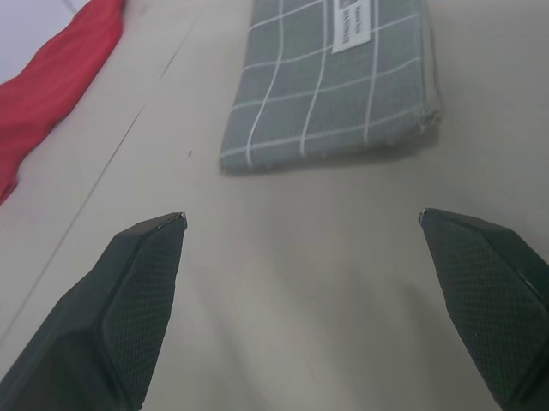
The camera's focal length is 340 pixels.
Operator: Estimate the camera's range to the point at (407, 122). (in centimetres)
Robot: 15.0 centimetres
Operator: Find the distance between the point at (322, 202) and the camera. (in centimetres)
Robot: 15.9 centimetres
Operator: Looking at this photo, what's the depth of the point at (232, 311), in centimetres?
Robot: 15.1 centimetres
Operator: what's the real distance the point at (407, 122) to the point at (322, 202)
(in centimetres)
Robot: 5.2 centimetres
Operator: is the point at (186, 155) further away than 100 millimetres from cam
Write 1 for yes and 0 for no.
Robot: 1
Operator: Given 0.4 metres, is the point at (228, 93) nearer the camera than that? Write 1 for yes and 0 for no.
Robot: 1
